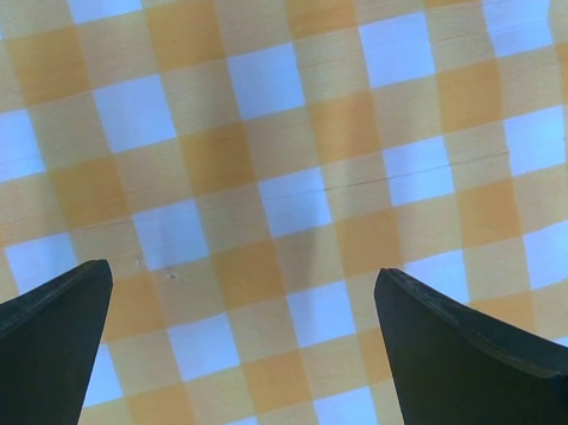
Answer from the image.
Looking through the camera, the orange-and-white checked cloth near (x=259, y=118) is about 0.186m away.
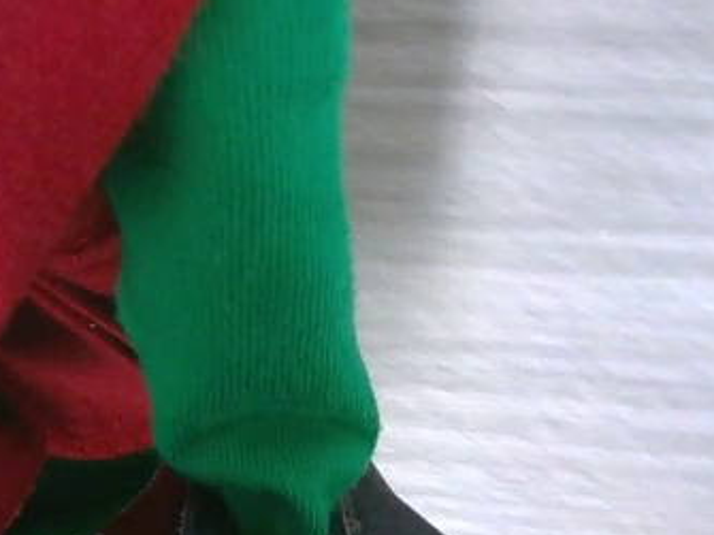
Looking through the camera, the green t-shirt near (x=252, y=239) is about 0.107m away.
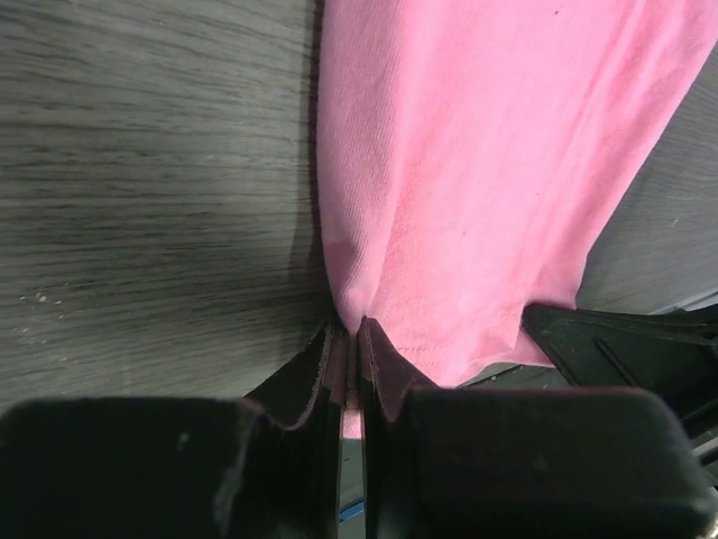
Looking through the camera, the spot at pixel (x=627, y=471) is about 0.031m away.
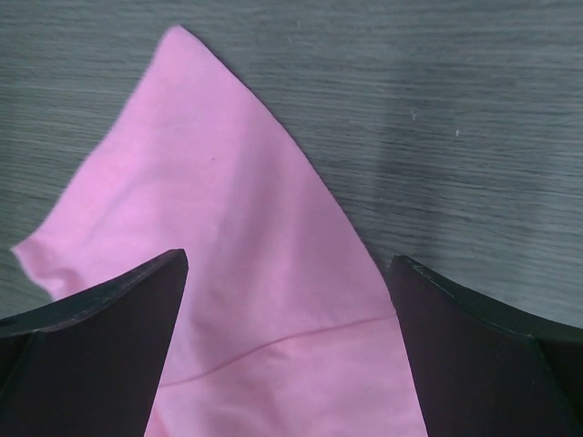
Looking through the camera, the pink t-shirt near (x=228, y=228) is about 0.197m away.
